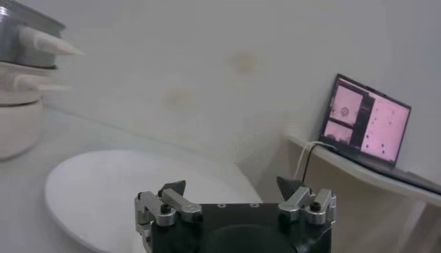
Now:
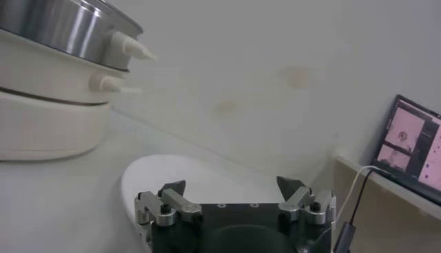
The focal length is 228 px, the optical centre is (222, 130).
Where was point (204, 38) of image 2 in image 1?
[147, 31]
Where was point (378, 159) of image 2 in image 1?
[325, 135]
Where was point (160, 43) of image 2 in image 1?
[102, 38]
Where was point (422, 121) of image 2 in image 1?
[361, 96]
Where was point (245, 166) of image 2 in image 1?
[202, 154]
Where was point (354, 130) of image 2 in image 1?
[302, 110]
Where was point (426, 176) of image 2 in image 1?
[367, 146]
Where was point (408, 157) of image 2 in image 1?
[351, 130]
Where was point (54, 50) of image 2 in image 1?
out of view
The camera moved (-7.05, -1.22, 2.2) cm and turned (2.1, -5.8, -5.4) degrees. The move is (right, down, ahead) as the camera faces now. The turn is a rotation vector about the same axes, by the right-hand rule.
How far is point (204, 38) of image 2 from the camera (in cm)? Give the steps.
Match in image 1: (147, 31)
Lens distortion: small
With the camera's turn undone = (147, 31) rotated by (-2.1, 5.8, 5.4) degrees = (181, 38)
Shift in x = 181 - 204 = -23 px
Pixels from centre = 181 - 222 = -41 px
Depth = (focal length * move right - pixels from centre * move ahead) / shift = (228 * (-7.05) - (-41) * 2.2) / (-23) = (-1607.4 - (-90.2)) / (-23) = -1517.2 / (-23) = 66.0 cm
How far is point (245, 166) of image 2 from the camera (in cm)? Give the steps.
Match in image 1: (202, 154)
Lens distortion: small
With the camera's turn undone = (202, 154) rotated by (-2.1, 5.8, 5.4) degrees = (223, 161)
Shift in x = 223 - 245 = -22 px
Pixels from centre = 223 - 222 = 1 px
Depth = (focal length * move right - pixels from centre * move ahead) / shift = (228 * (-7.05) - 1 * 2.2) / (-22) = (-1607.4 - 2.2) / (-22) = -1609.6 / (-22) = 73.2 cm
